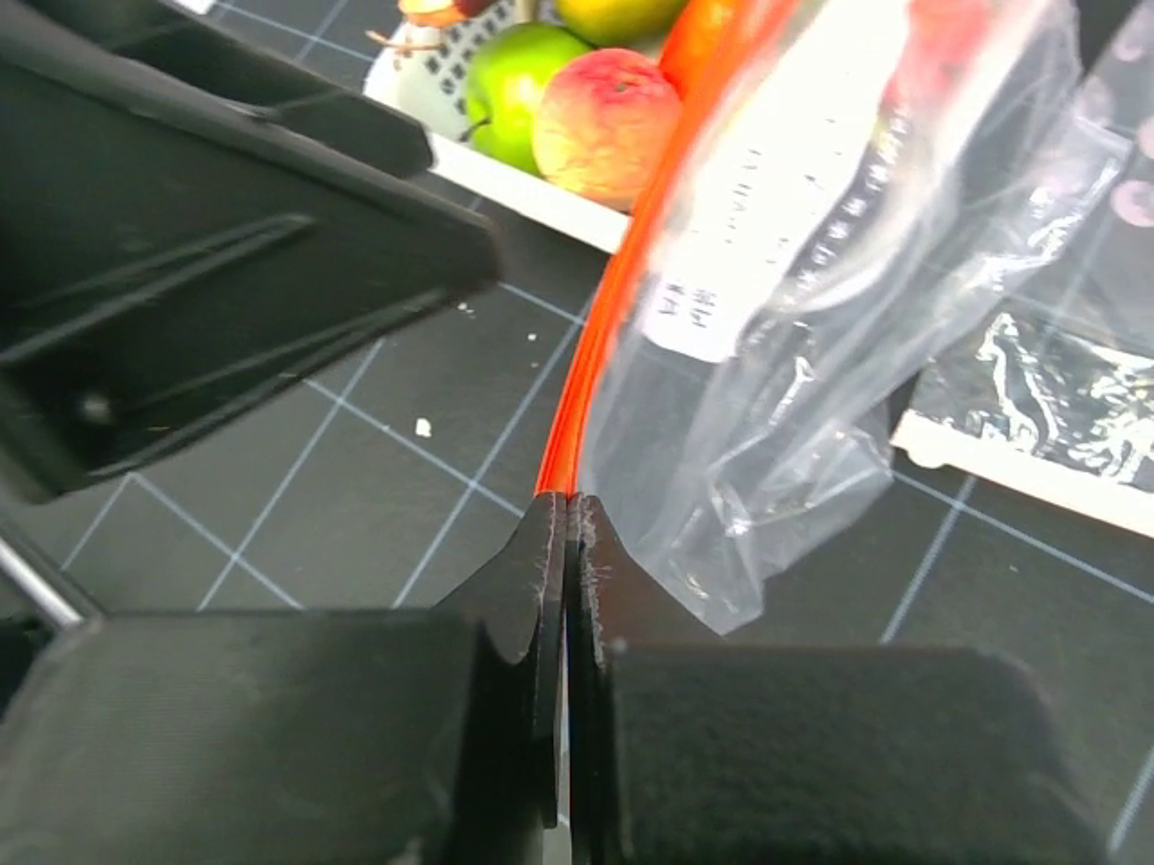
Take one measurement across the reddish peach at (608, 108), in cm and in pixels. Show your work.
Real size ≈ 6.2 cm
Opposite edges: (571, 190), (635, 52)
Size in pixels = √((635 - 571)² + (190 - 52)²) = 152 px
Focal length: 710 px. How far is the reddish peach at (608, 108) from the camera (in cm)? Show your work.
Distance = focal length · real size / size in pixels = 710 · 6.2 / 152 = 29.0 cm
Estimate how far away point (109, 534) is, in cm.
43.2
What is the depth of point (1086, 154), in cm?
34.6
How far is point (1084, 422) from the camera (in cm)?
31.2
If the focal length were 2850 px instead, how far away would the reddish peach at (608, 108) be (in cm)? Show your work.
Distance = focal length · real size / size in pixels = 2850 · 6.2 / 152 = 116.2 cm
